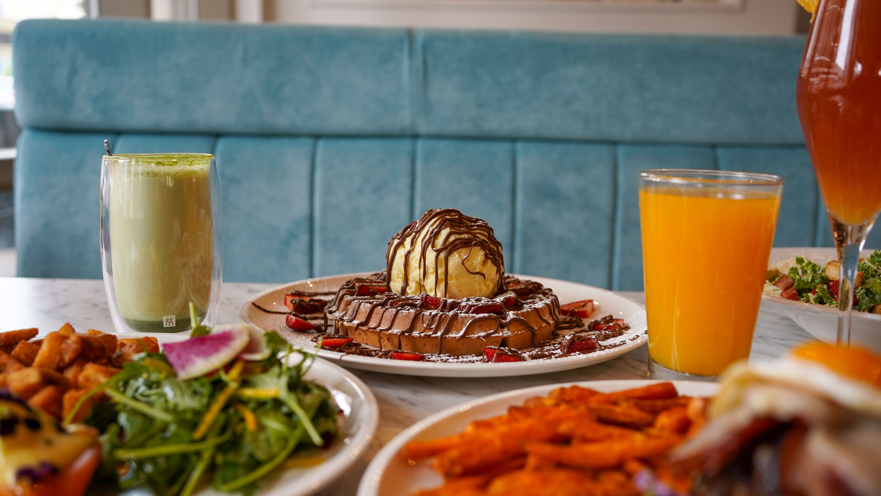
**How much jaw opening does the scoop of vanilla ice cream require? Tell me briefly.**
Looks like 0.061 meters.

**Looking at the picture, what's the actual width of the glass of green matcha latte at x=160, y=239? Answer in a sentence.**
I'd say 0.079 meters.

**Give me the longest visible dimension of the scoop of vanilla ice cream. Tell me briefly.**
Probably 0.087 meters.

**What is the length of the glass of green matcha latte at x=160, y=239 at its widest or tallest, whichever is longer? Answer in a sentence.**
My estimate is 0.119 meters.

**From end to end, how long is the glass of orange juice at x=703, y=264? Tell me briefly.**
Roughly 0.114 meters at its longest.

